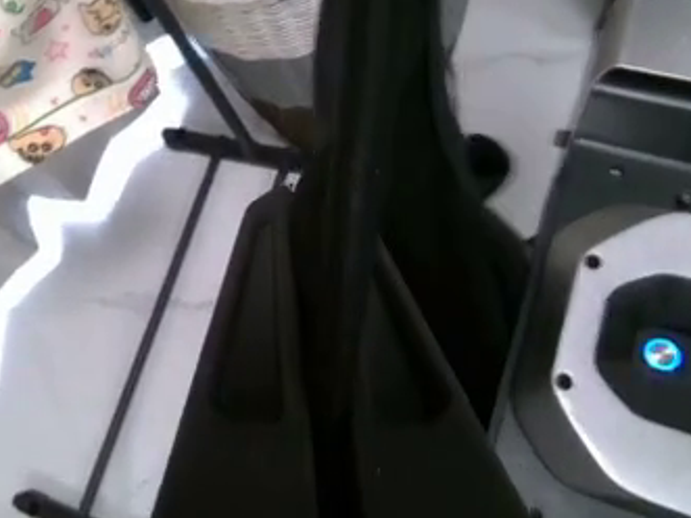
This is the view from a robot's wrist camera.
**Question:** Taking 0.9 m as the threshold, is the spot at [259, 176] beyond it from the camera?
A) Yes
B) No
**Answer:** A

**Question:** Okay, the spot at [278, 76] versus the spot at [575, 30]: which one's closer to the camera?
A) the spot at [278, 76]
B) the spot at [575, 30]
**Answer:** A

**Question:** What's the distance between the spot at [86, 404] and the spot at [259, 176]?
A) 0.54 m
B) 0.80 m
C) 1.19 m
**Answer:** A

